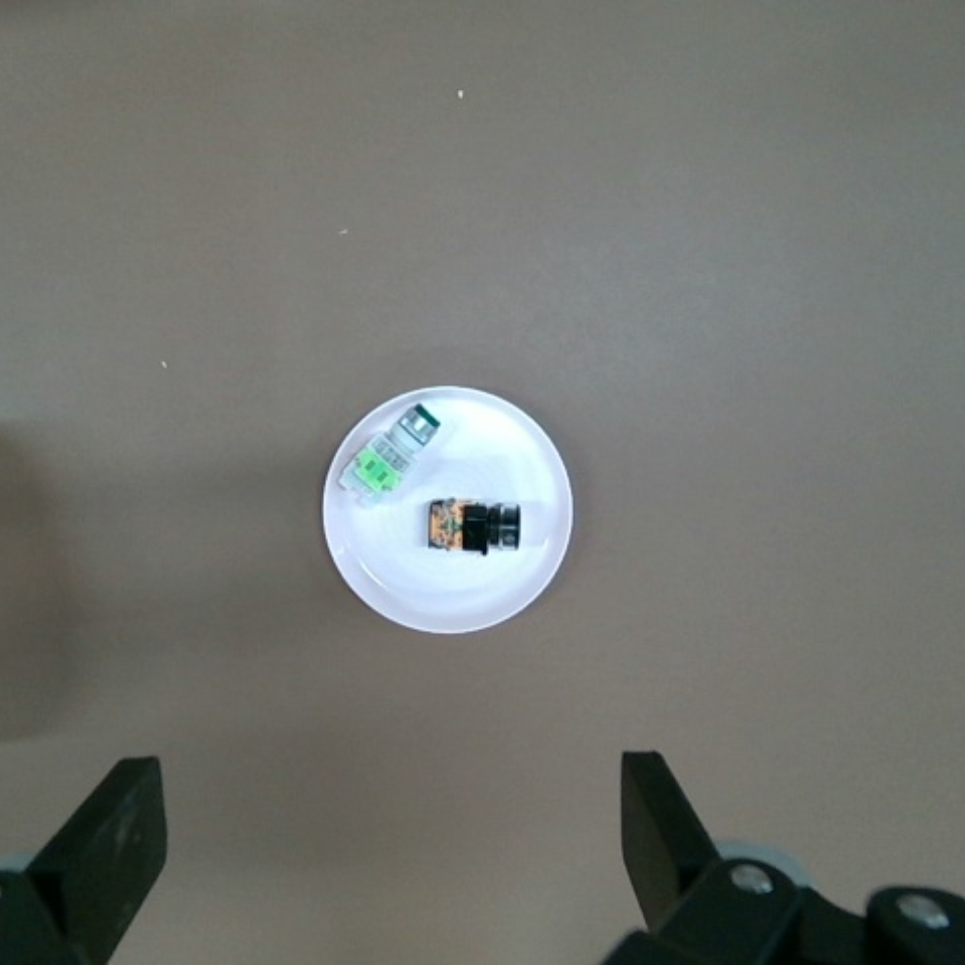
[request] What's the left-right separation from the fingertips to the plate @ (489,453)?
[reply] 5 cm right
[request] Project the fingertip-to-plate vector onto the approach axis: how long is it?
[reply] ~43 cm
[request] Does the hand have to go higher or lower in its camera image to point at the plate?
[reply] up
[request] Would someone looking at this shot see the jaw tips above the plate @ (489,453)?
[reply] no
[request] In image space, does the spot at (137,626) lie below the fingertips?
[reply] no
